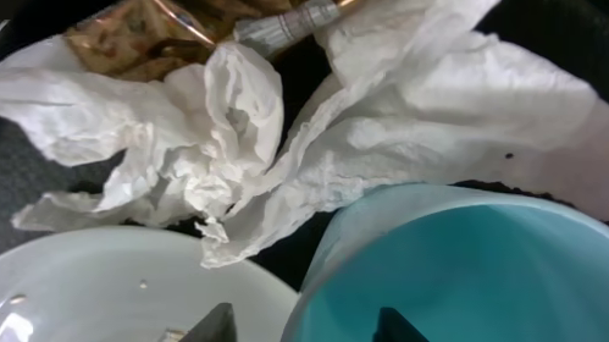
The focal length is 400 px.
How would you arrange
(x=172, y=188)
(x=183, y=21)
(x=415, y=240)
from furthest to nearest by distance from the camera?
(x=415, y=240) → (x=172, y=188) → (x=183, y=21)

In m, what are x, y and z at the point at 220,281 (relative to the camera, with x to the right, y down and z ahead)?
(-0.033, 0.043, 0.153)

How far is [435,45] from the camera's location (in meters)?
0.109

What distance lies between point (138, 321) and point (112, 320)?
0.035 feet

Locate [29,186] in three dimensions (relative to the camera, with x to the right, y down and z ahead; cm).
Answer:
(-10.6, 0.6, 15.1)

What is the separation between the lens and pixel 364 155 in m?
0.125

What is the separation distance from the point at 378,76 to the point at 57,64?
90mm

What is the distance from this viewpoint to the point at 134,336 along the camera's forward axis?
16.0 cm

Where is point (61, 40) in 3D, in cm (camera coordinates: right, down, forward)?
(-7.0, -3.7, 11.3)

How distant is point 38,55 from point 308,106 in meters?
0.078

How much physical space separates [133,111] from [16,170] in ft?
0.236

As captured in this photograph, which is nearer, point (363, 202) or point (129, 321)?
point (363, 202)

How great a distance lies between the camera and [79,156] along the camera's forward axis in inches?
4.96

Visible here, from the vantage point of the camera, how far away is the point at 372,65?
11.0cm

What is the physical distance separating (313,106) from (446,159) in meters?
0.045

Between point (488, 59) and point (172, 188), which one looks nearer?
point (488, 59)

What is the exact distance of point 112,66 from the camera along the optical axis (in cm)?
11.7

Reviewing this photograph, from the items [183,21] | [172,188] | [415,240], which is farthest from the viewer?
[415,240]

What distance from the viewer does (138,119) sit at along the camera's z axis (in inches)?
4.62

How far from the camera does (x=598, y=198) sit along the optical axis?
0.464 feet

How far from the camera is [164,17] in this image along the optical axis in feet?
0.363

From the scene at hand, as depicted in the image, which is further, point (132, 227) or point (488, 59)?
point (132, 227)
